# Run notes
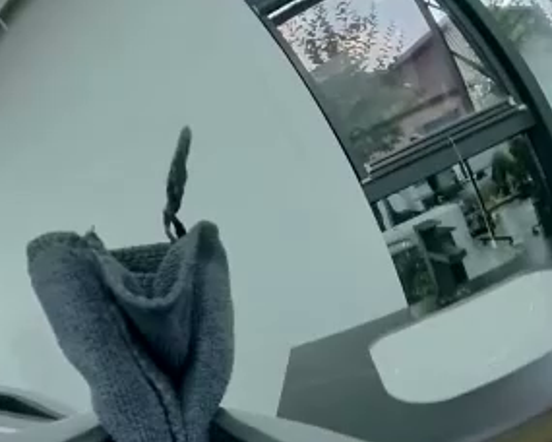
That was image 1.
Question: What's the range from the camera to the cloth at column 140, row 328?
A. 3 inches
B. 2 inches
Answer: A

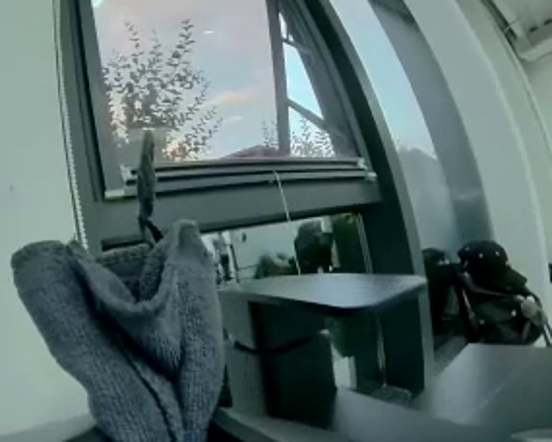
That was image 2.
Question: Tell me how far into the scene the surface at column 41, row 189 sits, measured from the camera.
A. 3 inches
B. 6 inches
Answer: B

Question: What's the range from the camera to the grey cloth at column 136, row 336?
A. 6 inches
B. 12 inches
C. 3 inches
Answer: C

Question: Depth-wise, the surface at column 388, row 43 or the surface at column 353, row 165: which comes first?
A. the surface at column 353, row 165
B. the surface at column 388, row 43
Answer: A

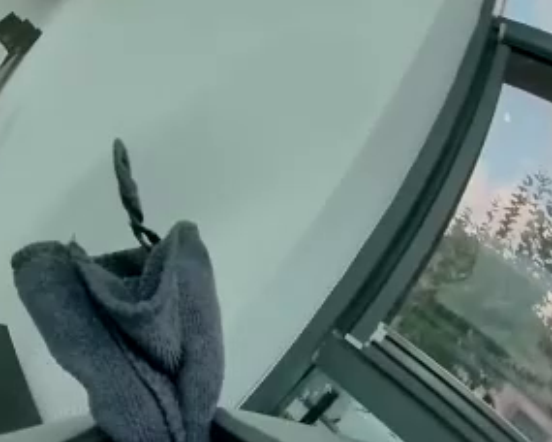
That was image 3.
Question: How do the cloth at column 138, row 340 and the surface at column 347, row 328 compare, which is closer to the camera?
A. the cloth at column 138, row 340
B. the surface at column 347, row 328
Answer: A

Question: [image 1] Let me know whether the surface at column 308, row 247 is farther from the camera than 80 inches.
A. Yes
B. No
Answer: B

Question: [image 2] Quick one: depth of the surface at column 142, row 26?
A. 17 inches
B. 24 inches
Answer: B

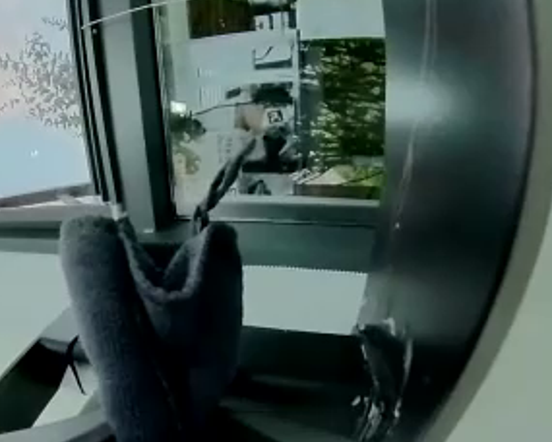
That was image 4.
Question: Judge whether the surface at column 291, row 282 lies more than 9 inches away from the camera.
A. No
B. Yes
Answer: B

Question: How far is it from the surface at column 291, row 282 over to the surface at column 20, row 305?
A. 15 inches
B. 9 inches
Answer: A

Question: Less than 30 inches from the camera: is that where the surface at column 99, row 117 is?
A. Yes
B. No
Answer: A

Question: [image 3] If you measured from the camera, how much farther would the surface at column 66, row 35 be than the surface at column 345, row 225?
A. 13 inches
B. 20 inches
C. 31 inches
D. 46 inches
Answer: C

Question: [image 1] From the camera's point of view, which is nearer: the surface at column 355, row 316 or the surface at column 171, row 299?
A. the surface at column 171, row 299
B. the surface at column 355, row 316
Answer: A

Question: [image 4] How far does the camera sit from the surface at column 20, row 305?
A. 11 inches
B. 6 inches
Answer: A

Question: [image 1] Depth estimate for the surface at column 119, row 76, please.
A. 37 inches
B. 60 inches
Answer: A

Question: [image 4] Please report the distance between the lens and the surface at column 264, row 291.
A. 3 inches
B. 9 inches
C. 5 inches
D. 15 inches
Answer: D

